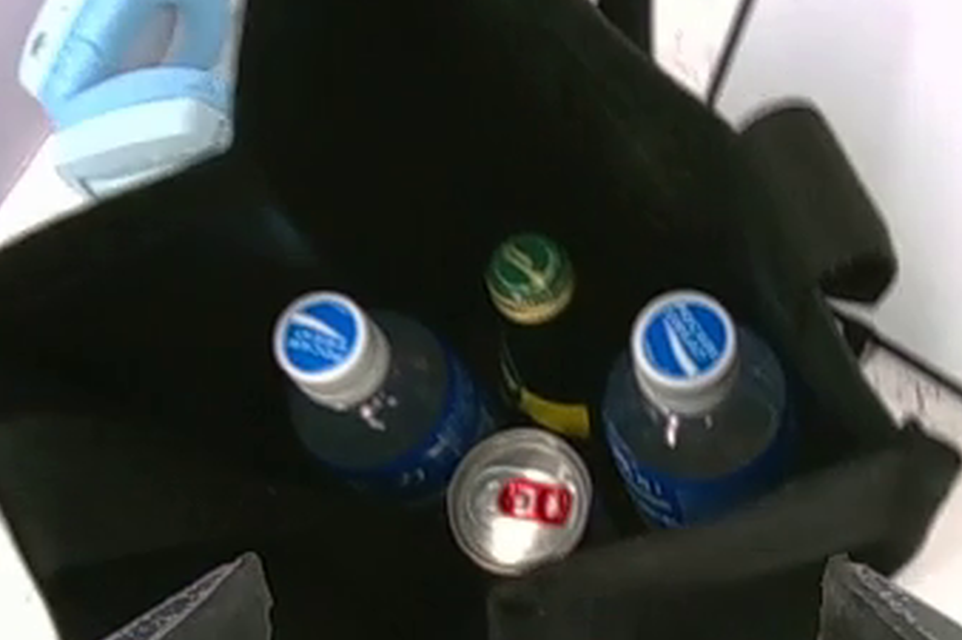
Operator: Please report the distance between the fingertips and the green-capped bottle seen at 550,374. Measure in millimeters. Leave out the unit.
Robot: 260
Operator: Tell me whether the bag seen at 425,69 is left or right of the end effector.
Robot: left
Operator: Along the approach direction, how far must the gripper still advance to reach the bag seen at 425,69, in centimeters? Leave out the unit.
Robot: 22.0
